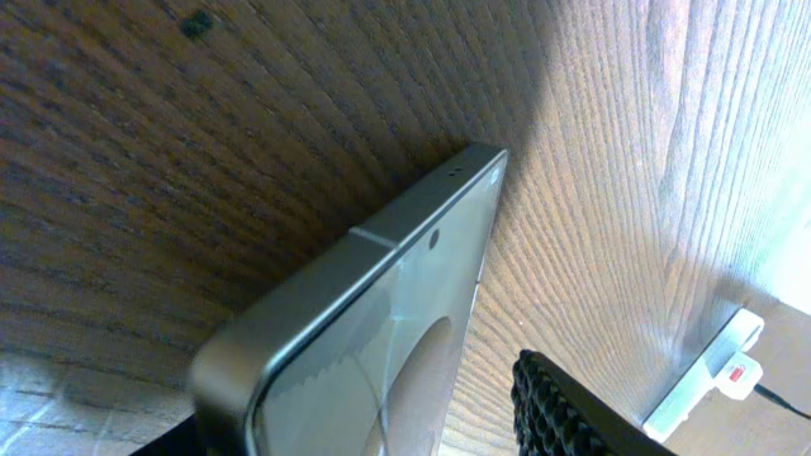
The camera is 6.6cm above the table.
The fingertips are 1.7cm off the table.
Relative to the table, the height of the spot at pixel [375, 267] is 2.2cm.
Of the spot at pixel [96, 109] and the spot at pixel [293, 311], the spot at pixel [293, 311] is higher.
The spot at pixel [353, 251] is 1.7cm above the table.
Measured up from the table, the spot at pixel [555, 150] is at 0.0cm.
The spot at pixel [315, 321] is 2.7cm above the table.
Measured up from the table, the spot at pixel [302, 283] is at 1.9cm.
